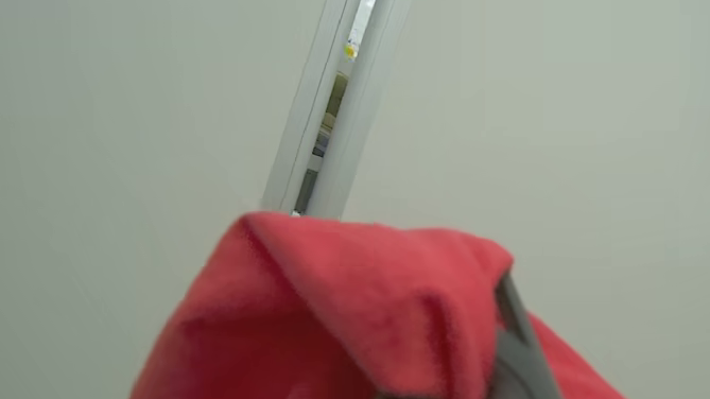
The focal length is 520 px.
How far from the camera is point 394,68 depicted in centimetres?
55.5

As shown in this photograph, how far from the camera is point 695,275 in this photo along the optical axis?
0.689 m

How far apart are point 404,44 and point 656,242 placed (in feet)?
1.450

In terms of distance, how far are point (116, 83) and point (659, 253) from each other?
0.670m

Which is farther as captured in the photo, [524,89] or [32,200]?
[524,89]

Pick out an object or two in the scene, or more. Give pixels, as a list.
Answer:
- red garment (274, 388)

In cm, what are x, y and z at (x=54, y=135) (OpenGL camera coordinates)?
(-24.1, 5.1, -48.5)

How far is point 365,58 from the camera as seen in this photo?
0.545m

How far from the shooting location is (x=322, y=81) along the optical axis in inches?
21.24

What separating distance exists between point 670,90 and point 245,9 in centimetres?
53.4

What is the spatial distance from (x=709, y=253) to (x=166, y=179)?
0.726 m

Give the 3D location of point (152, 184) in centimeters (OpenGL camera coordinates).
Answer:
(-17.5, 1.2, -50.9)

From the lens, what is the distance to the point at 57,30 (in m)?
0.481

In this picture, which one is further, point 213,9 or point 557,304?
point 557,304

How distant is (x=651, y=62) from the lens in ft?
2.066

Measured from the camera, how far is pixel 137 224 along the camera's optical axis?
0.508 meters

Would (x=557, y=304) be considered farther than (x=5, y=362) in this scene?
Yes

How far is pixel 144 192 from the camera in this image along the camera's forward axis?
50.7 centimetres
